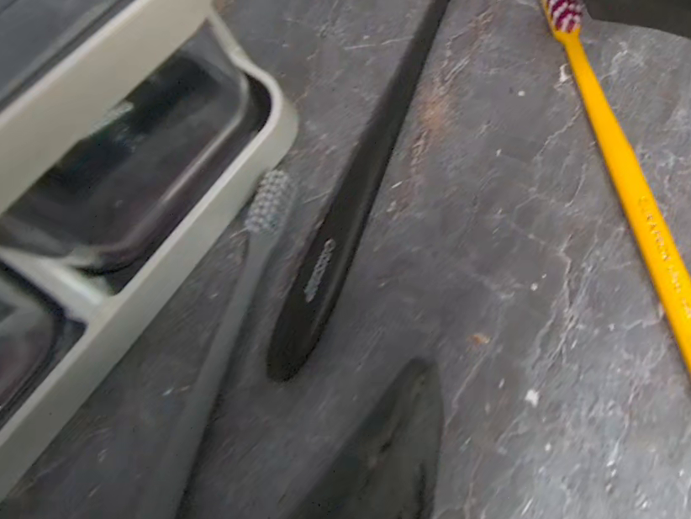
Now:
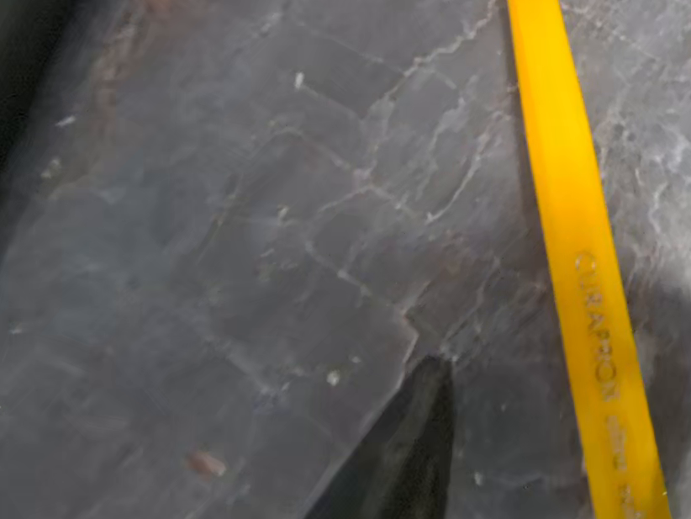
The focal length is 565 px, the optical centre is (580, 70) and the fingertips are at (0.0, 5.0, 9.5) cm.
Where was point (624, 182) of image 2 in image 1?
[650, 177]
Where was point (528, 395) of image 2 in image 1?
[627, 281]
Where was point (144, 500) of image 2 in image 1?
[451, 362]
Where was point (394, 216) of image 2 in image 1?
[550, 206]
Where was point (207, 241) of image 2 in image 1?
[466, 230]
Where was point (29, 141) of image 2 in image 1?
[380, 196]
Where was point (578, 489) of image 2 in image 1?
[659, 321]
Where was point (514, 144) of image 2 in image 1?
[599, 167]
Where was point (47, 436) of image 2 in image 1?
[401, 336]
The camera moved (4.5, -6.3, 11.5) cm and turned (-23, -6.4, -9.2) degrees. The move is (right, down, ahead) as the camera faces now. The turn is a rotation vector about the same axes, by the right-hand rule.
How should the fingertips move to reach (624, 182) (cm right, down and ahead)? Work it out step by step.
Same point in image 1: (650, 177)
Lens distortion: small
Without the rotation = (650, 177) rotated by (23, 6.4, 9.2) degrees = (716, -37)
Disparity in y = -37 - 182 = -219 px
Pixels from centre = -37 - 70 = -107 px
Depth = (focal length × move down - pixels from centre × move ahead) / disparity = (565 × (-6.3) - (-107) × 11.5) / (-219) = (-3559.5 - (-1230.5)) / (-219) = -2329 / (-219) = 10.6 cm
Right of the camera = (x - centre x) × depth / focal length = (624 - 580) × 10.6 / 565 = 0.8 cm
Down from the camera = (y - centre y) × depth / focal length = (182 - 70) × 10.6 / 565 = 2.1 cm
From the fingertips = (right, down, depth) - fingertips = (0.8, 2.1, 10.6) - (0.0, 5.0, 9.5) = (0.8, -2.9, 1.1) cm
Between the fingers? no
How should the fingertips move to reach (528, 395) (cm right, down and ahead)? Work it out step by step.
Same point in image 1: (627, 281)
Lens distortion: small
Without the rotation = (627, 281) rotated by (23, 6.4, 9.2) degrees = (672, 56)
Disparity in y = 56 - 395 = -339 px
Pixels from centre = 56 - 70 = -14 px
Depth = (focal length × move down - pixels from centre × move ahead) / disparity = (565 × (-6.3) - (-14) × 11.5) / (-339) = (-3559.5 - (-161)) / (-339) = -3398.5 / (-339) = 10.0 cm
Right of the camera ≈ -0.9 cm
Down from the camera ≈ 5.4 cm
From the fingertips = (right, down, depth) - fingertips = (-0.9, 5.4, 10.0) - (0.0, 5.0, 9.5) = (-0.9, 0.4, 0.5) cm
Between the fingers? yes
